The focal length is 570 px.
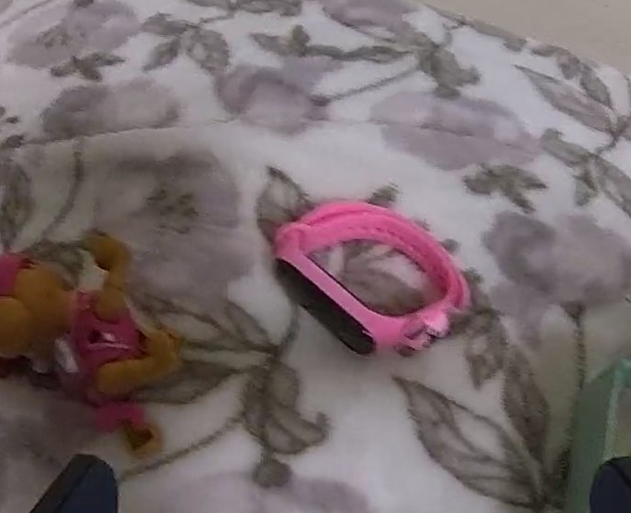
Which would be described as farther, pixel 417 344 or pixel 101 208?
pixel 101 208

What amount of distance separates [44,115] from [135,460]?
17.0 cm

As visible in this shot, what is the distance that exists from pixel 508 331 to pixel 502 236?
0.140 feet

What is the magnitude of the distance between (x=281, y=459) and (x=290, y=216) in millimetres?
93

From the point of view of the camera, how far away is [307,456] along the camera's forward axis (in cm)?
17.1

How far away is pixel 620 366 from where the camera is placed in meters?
0.16

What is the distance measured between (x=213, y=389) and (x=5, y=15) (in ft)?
0.90

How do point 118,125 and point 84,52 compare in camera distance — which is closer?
point 118,125

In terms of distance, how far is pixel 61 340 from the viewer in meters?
0.16

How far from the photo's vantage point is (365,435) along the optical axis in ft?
0.58

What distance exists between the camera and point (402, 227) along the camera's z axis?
207mm

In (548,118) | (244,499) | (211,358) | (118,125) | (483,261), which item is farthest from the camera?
(548,118)

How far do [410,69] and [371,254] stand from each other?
4.47 inches

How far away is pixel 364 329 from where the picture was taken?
7.13 inches

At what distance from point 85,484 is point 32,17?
298 mm

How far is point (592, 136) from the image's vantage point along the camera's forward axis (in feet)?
0.86

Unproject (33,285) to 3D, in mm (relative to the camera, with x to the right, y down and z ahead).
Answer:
(-89, 8, 163)

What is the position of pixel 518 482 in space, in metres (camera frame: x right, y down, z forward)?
(0.067, 0.074, 0.169)

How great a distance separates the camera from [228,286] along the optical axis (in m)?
0.20

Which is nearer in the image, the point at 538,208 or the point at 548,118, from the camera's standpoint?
the point at 538,208

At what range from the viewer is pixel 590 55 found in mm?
308

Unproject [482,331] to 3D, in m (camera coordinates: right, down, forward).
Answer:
(0.060, 0.027, 0.198)

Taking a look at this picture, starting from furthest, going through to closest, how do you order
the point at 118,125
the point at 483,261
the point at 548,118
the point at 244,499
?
the point at 548,118
the point at 118,125
the point at 483,261
the point at 244,499
